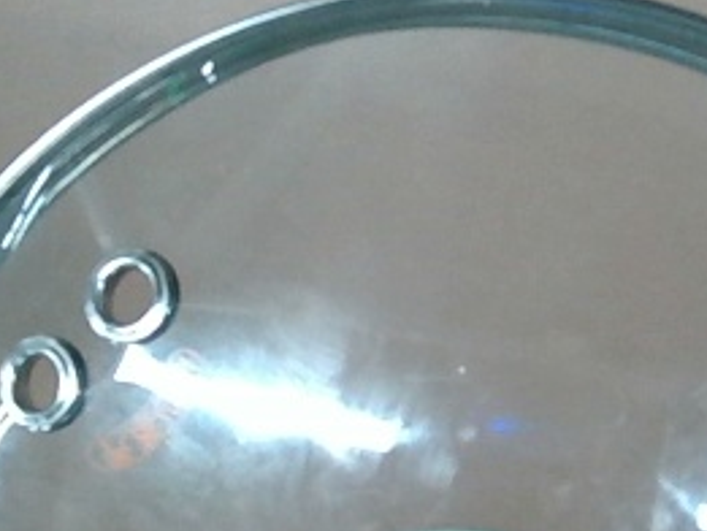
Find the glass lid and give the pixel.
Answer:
(505,437)

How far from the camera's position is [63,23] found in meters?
0.533

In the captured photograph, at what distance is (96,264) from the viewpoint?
8.80 inches

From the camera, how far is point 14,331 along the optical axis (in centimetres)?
21.6

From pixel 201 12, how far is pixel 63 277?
318 millimetres

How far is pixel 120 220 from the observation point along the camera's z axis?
0.229 metres

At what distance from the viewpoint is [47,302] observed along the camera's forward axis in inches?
8.60

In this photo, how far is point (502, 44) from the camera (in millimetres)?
340

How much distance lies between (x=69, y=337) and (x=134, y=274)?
0.059 feet

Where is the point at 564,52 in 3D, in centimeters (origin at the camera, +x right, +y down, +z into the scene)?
(6.9, -6.8, 34.2)

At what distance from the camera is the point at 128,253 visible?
0.226m

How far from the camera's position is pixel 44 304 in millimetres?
218

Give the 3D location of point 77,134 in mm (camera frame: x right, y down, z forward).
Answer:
(-50, -24, 209)
